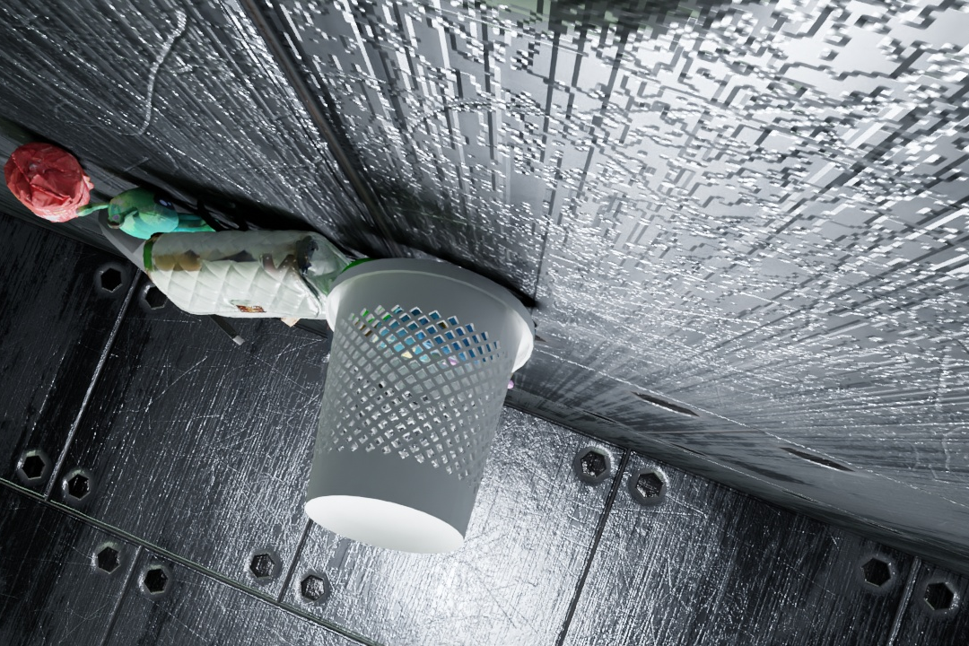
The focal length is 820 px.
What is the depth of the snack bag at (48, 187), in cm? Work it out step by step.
Opposite edges: (10, 154), (77, 215)
Physical size ≈ 10.3 cm
Size in the image = √((77 − 10)² + (215 − 154)²) = 91 px
Depth = focal length × physical size / size in the image = 820 × 10.3 / 91 = 92.8 cm
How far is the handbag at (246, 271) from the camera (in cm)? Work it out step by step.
Opposite edges: (142, 264), (350, 264)
Physical size ≈ 21.5 cm
Size in the image = 350 − 142 = 208 px
Depth = focal length × physical size / size in the image = 820 × 21.5 / 208 = 84.8 cm
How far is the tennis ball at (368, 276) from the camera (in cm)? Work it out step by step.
Opposite edges: (332, 326), (405, 259)
Physical size ≈ 9.7 cm
Size in the image = √((405 − 332)² + (326 − 259)²) = 99 px
Depth = focal length × physical size / size in the image = 820 × 9.7 / 99 = 80.3 cm
